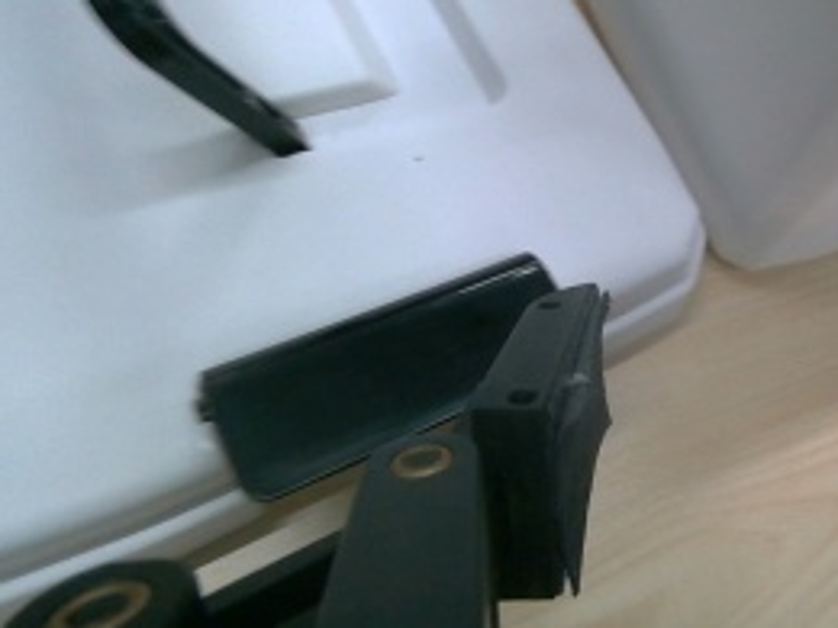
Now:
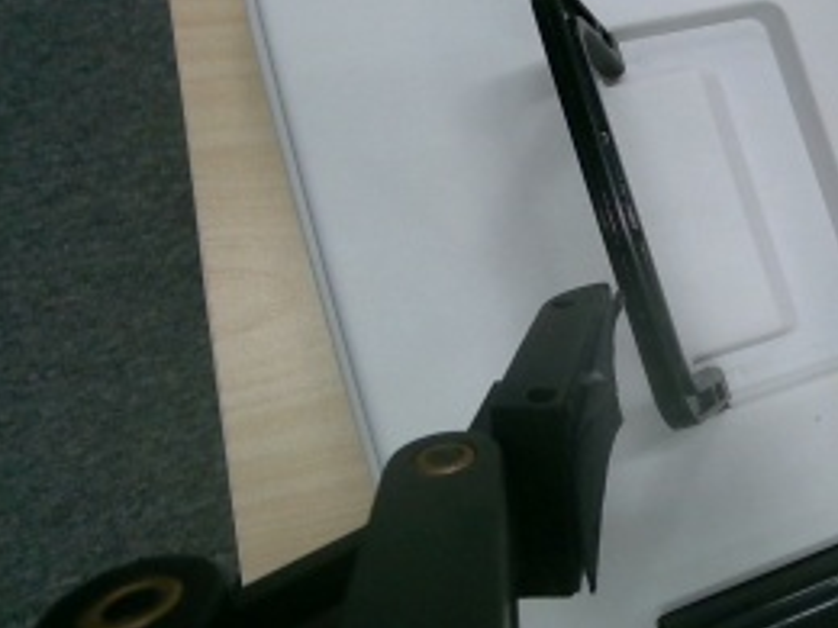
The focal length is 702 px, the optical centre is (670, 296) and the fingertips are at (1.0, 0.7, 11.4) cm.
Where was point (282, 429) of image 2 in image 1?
out of view
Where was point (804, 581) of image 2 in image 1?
[401, 308]
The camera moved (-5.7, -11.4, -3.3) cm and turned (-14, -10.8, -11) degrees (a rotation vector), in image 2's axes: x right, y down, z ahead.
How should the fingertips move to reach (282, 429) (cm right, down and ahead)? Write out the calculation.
Same point in image 1: out of view, so can't triangulate
Depth ~ 19.0 cm
Right of the camera = (x - centre x) * depth / focal length = (282 - 670) * 19.0 / 702 = -10.5 cm
Down from the camera = (y - centre y) * depth / focal length = (429 - 296) * 19.0 / 702 = 3.6 cm
Offset = (right, down, depth) - fingertips = (-10.5, 3.6, 19.0) - (1.0, 0.7, 11.4) = (-11.5, 2.9, 7.6) cm
Between the fingers? no
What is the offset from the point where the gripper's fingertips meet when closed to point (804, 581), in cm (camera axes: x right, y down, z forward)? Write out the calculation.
Same point in image 1: (401, 308)
Lens distortion: small
Corrected for the turn = (401, 308) rotated by (14, 10.8, 11) degrees = (557, 99)
Parallax in y = 99 - 581 = -482 px
Pixels from centre = 99 - 296 = -197 px
Depth = (focal length * move down - pixels from centre * move ahead) / parallax = (702 * (-11.4) - (-197) * (-3.3)) / (-482) = (-8002.8 - 650.1) / (-482) = -8652.9 / (-482) = 18.0 cm
Right of the camera = (x - centre x) * depth / focal length = (804 - 670) * 18.0 / 702 = 3.4 cm
Down from the camera = (y - centre y) * depth / focal length = (581 - 296) * 18.0 / 702 = 7.3 cm
Offset = (right, down, depth) - fingertips = (3.4, 7.3, 18.0) - (1.0, 0.7, 11.4) = (2.4, 6.6, 6.6) cm
Between the fingers? no
